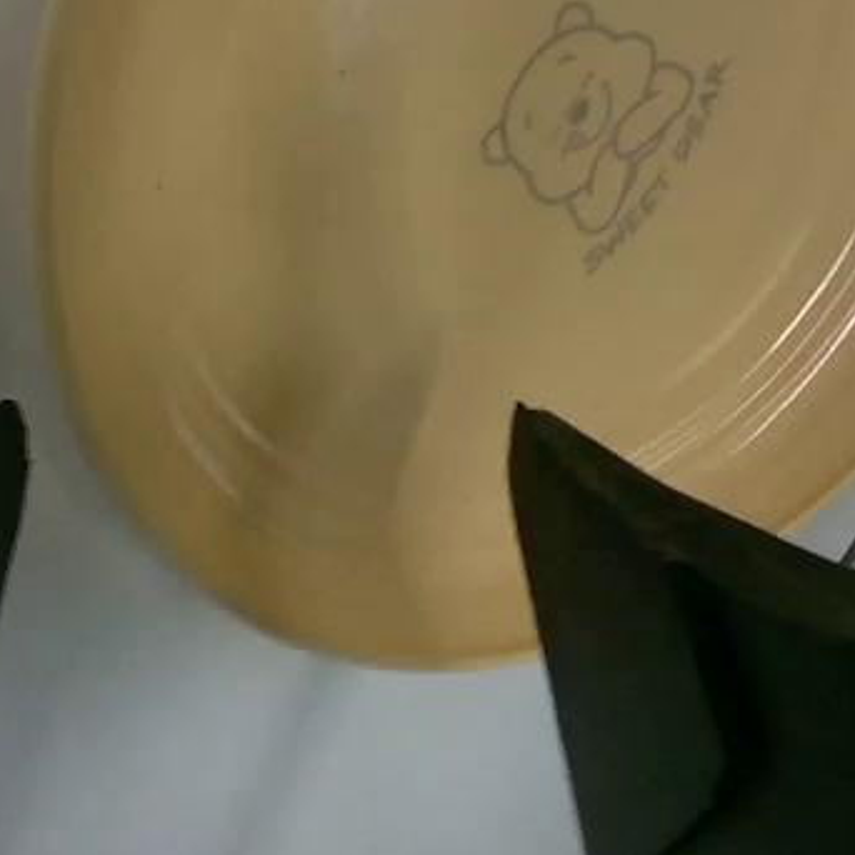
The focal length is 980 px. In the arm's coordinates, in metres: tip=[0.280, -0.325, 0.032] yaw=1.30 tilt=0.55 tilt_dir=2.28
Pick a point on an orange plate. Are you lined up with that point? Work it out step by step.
Orange plate: at (548, 158)
Spot straight below the gripper: (233, 384)
Error right in the image ~ 0.060 m
Error up in the image ~ 0.031 m
Image right, in the arm's axes = (cos(yaw), sin(yaw)) = (cos(1.30), sin(1.30)) = (0.267, 0.964)
Image up, in the arm's axes = (-sin(yaw), cos(yaw)) = (-0.964, 0.267)
Move = error right * image right + error up * image up = 0.060 * (0.267, 0.964) + 0.031 * (-0.964, 0.267) = (-0.014, 0.066) m
Goal = tip + move = (0.280, -0.325) + (-0.014, 0.066) = (0.266, -0.259) m
Distance to move = sqrt((-0.014)**2 + 0.066**2) = 0.067 m
Lined up (within 0.02 m)? 0.067 >= 0.02, so no
